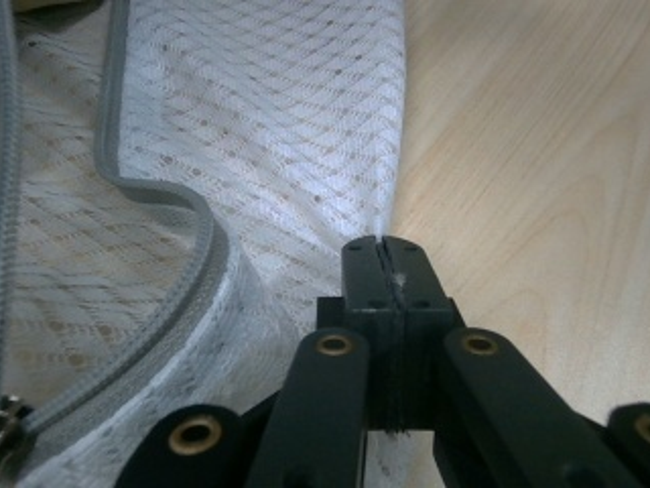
(1) The point at (504,78) from the point at (482,293), distance (centimetres)?
Solution: approximately 7.5 cm
(2) The point at (478,120) from the point at (456,407), distance (centimetres)?
Solution: approximately 9.8 cm
(3) The point at (391,45) from the point at (157,163), distance (centimetres)?
Solution: approximately 8.2 cm
(4) Tell me if the point at (504,78) is nearer to the camera than 30 cm. True or false?
Solution: true
(5) What is the distance between the camera and the point at (391,45) (centimetres)?
Solution: approximately 13.9 cm
(6) Does the camera see the point at (456,407) at a greater distance than the point at (478,120)? True or false?
Solution: false
(7) Estimate the camera's range to the point at (321,153). In centimetres, please.
Solution: approximately 12.6 cm
(8) What is the depth value of the point at (157,163) (centimetres)?
Solution: approximately 13.7 cm
